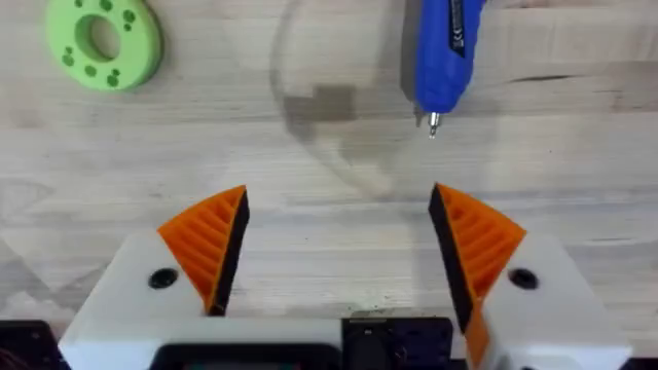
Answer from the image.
Prompt: How far are the screwdriver seen at (450, 46) and the surface at (259, 218) from each other?
Response: 9.7 inches

Prompt: Less than 9.7 inches between the lens and the surface at (463, 160)?
Response: no

Prompt: If I'm looking through this camera, how far away is the surface at (595, 17)?
Response: 12.4 inches

Prompt: Need to know how much deeper the surface at (622, 145) is than the screwdriver seen at (450, 46).
Response: 2.9 inches

Prompt: Straight-line distance, the surface at (595, 17) to the surface at (505, 95)?
Response: 3.6 inches

Prompt: Tell me if the surface at (149, 33) is nearer to the camera than 26 inches.
Response: yes

Prompt: Along the viewing direction, how far away is the surface at (533, 118)?
Response: 13.8 inches

Prompt: How far are the surface at (463, 160) and the surface at (533, 118) from each other?
Response: 2.9 inches

